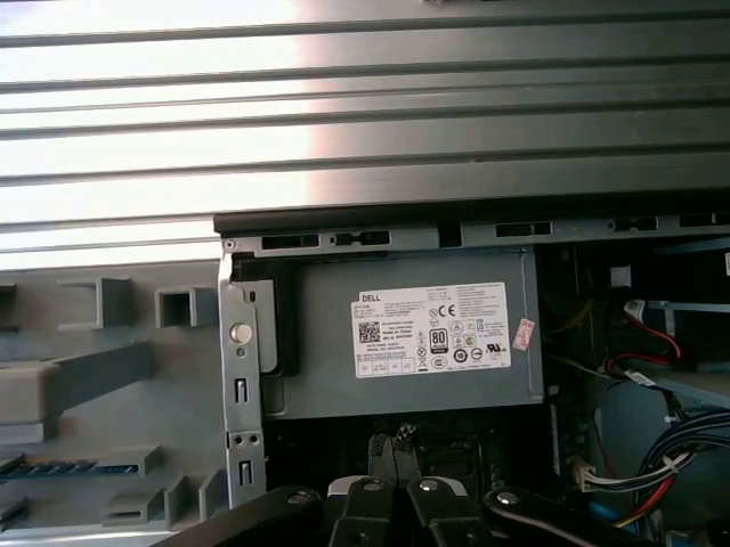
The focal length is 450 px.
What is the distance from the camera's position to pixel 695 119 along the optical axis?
39.1cm

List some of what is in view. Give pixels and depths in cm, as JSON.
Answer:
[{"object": "ram", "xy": [51, 467], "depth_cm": 35.8}, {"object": "power supply", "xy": [411, 343], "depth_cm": 22.3}, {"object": "fixture", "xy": [92, 377], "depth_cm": 28.4}]

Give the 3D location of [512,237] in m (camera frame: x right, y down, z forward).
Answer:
(0.071, -0.020, 0.216)

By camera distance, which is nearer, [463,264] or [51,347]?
[463,264]

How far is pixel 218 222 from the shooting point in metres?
0.208

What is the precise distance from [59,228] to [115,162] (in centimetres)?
7.3

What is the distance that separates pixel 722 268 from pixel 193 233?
36.7 centimetres

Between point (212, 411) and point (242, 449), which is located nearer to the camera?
point (242, 449)

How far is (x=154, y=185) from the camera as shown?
1.249 ft

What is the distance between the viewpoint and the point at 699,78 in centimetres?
39.2

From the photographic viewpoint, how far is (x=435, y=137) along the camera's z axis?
387mm

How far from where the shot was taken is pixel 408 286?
0.734 ft

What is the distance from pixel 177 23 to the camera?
38.5 cm

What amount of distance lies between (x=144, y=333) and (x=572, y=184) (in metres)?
0.382

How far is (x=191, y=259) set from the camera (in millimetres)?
379

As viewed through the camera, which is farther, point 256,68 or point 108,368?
point 256,68

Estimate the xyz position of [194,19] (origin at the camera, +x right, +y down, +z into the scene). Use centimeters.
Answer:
(-14.5, -22.4, 38.6)

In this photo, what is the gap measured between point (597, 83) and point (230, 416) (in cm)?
39.9
